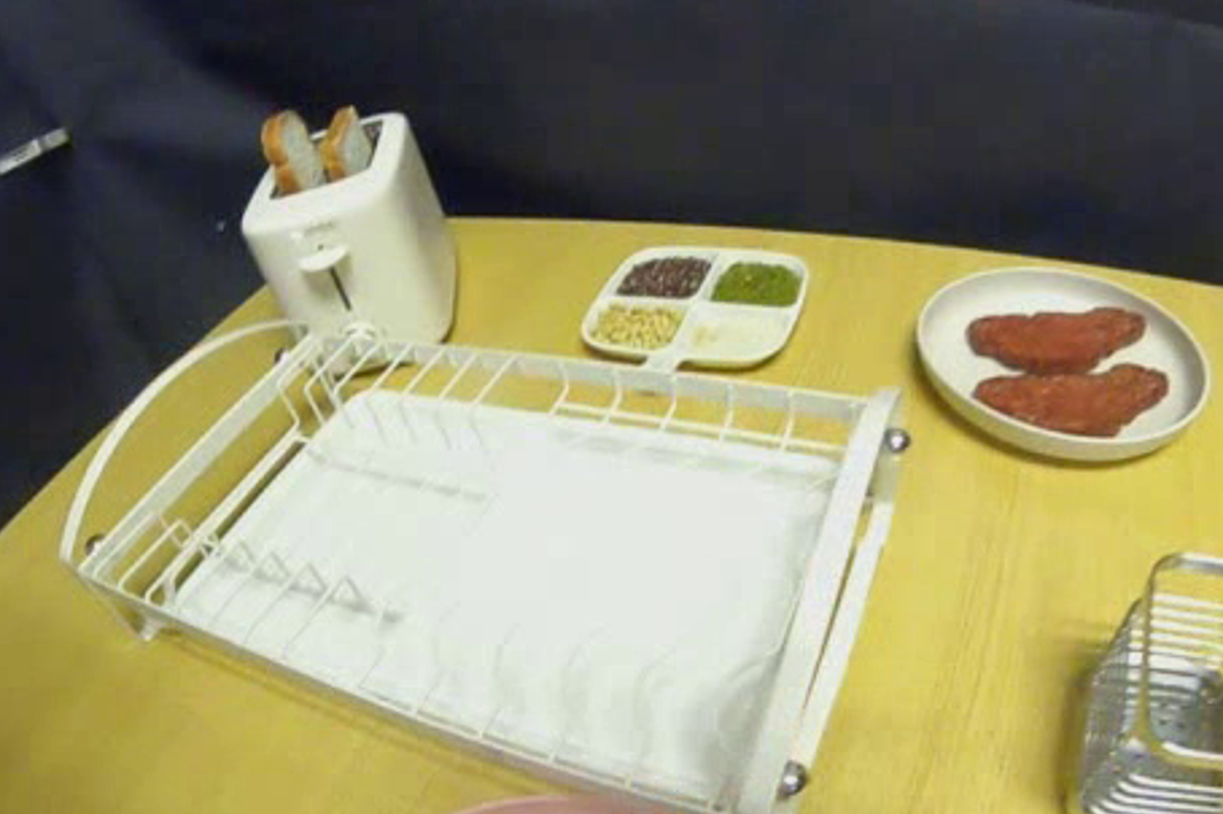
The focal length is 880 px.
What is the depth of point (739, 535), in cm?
46.6
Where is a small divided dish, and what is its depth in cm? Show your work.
Location: (699, 305)
Edges: (592, 302), (799, 313)
Span in the image = √((799 − 592)² + (313 − 302)²) = 207 px
True span ≈ 16.0 cm
Depth = focal length × true span ÷ span in the image = 880 × 16.0 ÷ 207 = 68.0 cm
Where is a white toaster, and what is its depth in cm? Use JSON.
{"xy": [351, 233], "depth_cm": 57.4}
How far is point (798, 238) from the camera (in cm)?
73.0
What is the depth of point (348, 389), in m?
0.647
